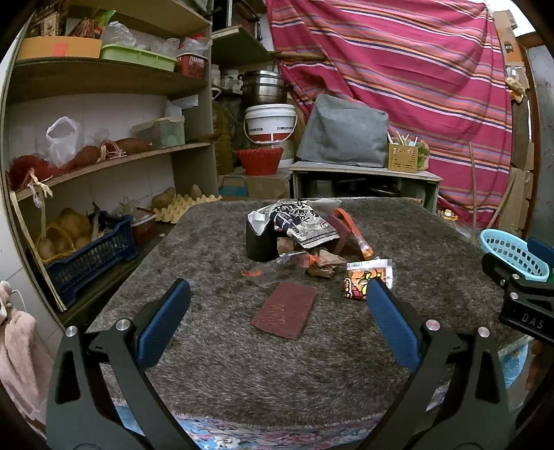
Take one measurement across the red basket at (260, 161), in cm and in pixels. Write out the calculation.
Real span ~ 19.1 cm
Edge pixels: (240, 161), (279, 161)
Span in pixels = 279 - 240 = 39 px
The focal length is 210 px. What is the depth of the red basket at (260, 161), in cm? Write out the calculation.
Distance from the camera = focal length * real span / span in pixels = 210 * 19.1 / 39 = 102.8 cm
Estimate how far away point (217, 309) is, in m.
0.26
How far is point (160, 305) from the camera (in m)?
0.08
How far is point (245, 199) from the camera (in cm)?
98.0
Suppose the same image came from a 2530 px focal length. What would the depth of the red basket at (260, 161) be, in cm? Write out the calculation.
Distance from the camera = focal length * real span / span in pixels = 2530 * 19.1 / 39 = 1239.1 cm
